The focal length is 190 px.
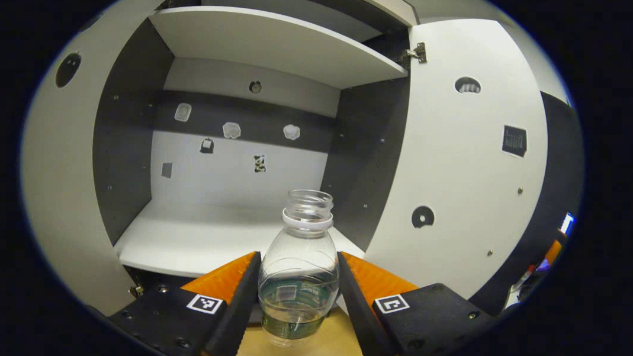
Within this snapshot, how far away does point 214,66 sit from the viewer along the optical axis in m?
0.340

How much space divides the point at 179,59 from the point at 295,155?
0.446 m

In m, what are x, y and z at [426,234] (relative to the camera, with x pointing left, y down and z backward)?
(-0.164, 0.095, -0.234)

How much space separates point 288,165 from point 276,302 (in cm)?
41.6

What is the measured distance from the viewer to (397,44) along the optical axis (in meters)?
0.294

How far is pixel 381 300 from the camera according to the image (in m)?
0.075

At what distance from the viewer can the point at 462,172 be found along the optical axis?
0.652ft

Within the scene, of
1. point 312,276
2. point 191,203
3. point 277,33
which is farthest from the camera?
point 191,203

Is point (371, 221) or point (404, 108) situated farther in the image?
point (371, 221)

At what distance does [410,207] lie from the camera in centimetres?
27.0

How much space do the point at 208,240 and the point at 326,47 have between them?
45.9 centimetres

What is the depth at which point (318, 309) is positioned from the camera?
114mm

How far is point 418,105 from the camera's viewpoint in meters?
0.266

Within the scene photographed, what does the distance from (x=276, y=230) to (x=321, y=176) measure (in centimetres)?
22.6

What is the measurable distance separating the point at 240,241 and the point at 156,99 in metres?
0.406

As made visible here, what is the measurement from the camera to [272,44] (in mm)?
268

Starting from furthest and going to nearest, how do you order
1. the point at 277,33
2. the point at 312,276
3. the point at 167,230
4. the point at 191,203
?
the point at 191,203 > the point at 167,230 > the point at 277,33 > the point at 312,276

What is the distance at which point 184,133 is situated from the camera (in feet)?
1.189

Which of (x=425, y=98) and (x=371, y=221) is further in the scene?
(x=371, y=221)

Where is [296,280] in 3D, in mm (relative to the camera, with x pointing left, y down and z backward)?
(12, 80, -112)

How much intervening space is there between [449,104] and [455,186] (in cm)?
13.7

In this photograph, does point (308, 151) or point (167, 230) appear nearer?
point (167, 230)

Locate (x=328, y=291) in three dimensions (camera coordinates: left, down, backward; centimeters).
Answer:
(-1.1, 9.6, -11.8)
